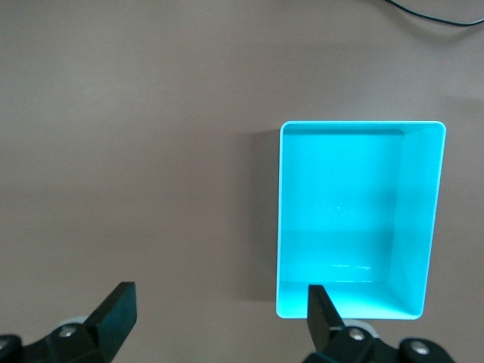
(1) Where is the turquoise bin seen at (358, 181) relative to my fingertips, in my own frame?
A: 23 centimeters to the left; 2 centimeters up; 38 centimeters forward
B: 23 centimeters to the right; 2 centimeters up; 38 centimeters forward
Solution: B
